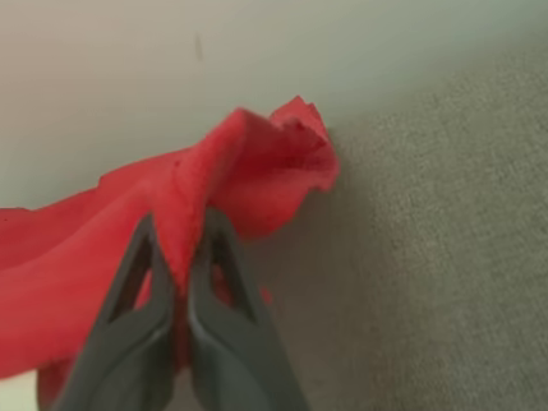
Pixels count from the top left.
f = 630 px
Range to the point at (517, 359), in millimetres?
185 millimeters
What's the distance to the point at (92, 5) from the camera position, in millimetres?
342 millimeters
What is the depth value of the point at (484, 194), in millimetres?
225 millimeters
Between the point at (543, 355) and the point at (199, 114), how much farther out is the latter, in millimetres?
206 millimeters
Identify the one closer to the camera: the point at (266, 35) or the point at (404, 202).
the point at (404, 202)
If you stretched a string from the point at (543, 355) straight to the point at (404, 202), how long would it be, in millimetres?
71 millimeters
